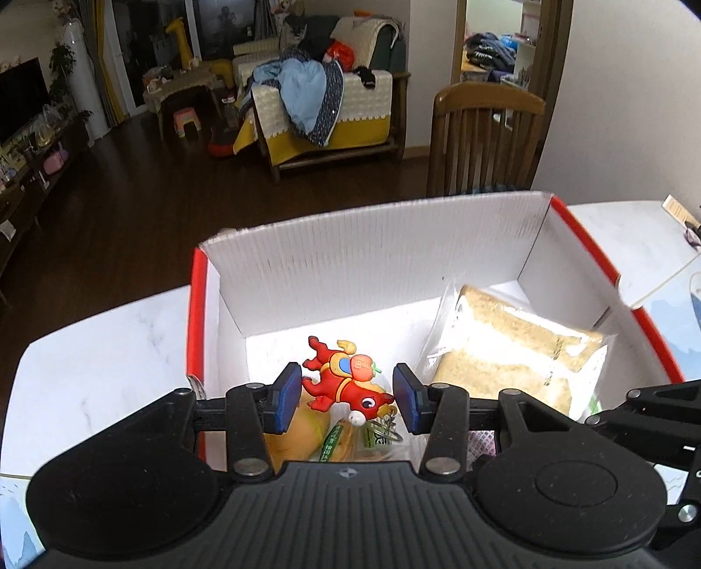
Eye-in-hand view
What distance is there between the wooden chair @ (x=482, y=140) and the red cartoon animal keychain @ (x=346, y=383)?
A: 3.727m
B: 1.927m
C: 0.996m
D: 7.207m
C: 0.996m
please estimate depth for the wooden chair @ (x=482, y=140)
A: 1.661m
B: 0.888m
B: 0.888m
How far from the camera would you say the red cartoon animal keychain @ (x=346, y=383) is?
A: 0.280m
B: 0.147m
C: 0.077m
B: 0.147m
Let me know the depth of the point at (x=590, y=316).
A: 0.568m
B: 0.288m
C: 0.404m
D: 0.205m
D: 0.205m
